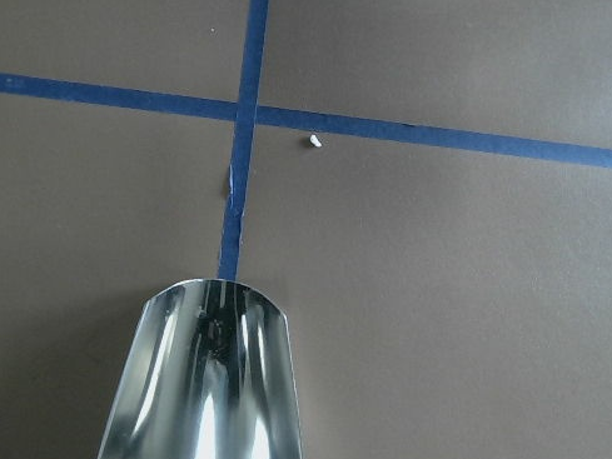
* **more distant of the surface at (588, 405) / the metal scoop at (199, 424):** the surface at (588, 405)
